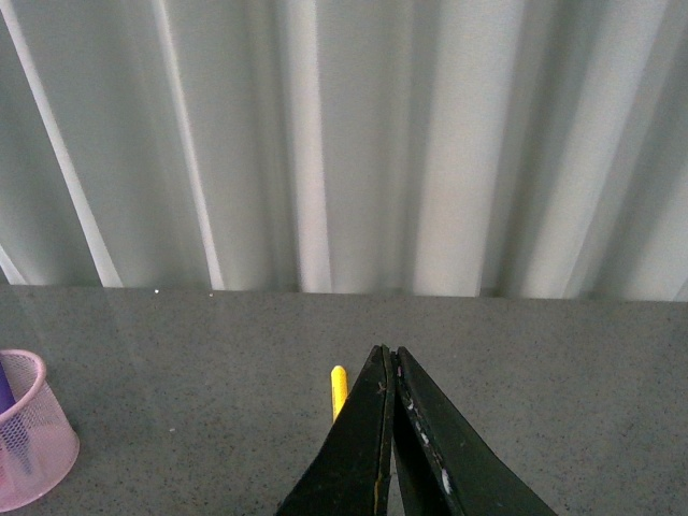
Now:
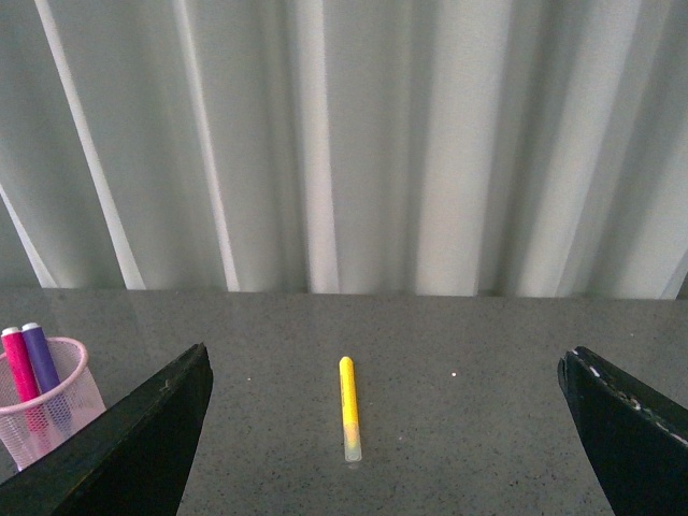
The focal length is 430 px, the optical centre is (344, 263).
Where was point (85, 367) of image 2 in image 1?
[44, 383]
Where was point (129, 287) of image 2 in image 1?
[105, 284]
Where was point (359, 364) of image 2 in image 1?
[353, 374]
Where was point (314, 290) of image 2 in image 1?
[305, 289]
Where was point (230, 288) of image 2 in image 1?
[215, 286]
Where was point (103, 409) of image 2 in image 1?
[67, 426]
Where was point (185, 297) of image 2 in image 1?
[165, 296]
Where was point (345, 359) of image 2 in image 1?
[338, 369]
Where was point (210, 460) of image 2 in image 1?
[186, 487]
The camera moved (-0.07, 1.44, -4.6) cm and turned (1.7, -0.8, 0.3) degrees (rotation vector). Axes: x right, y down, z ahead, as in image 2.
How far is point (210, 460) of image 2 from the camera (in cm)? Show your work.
Same point in image 1: (186, 487)
Lens distortion: small
Without the rotation = (186, 487) rotated by (-1.7, 0.8, -0.3) degrees = (192, 503)
Parallax in y = 503 - 460 = 43 px
Pixels from centre = 503 - 263 = 240 px
Depth = (focal length * move down - pixels from centre * move ahead) / parallax = (430 * 1.44 - 240 * (-4.6)) / 43 = (619.2 - (-1104)) / 43 = 1723.2 / 43 = 40.1 cm
